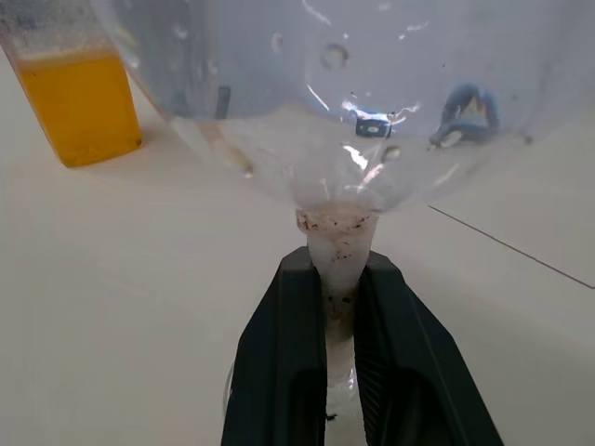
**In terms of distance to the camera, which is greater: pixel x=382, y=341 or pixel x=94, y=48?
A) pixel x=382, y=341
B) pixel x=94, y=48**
B) pixel x=94, y=48

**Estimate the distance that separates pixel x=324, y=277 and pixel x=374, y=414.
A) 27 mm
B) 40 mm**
A) 27 mm

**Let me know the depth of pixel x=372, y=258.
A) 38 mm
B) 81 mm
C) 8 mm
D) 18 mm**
B) 81 mm

